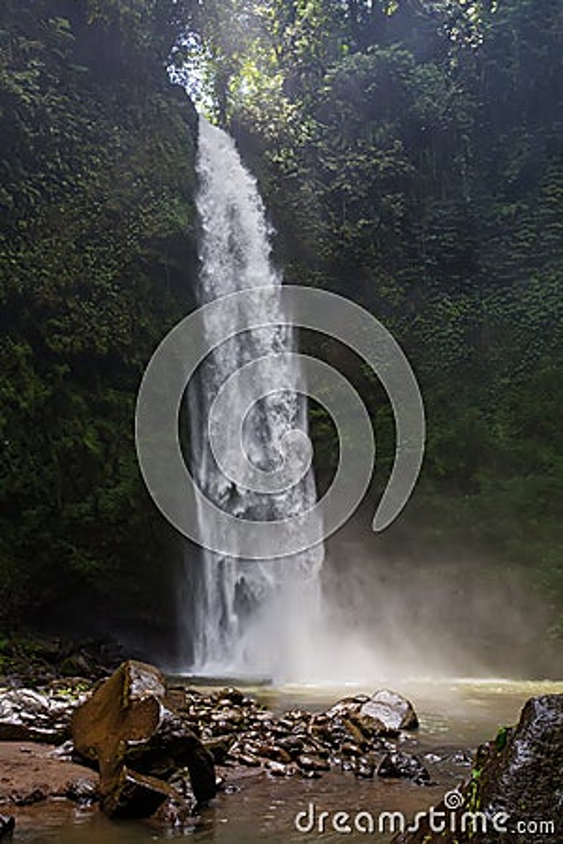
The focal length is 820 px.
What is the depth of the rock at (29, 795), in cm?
473.8
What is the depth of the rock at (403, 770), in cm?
545.3
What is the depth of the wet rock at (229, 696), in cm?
808.6
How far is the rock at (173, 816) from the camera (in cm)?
441.0
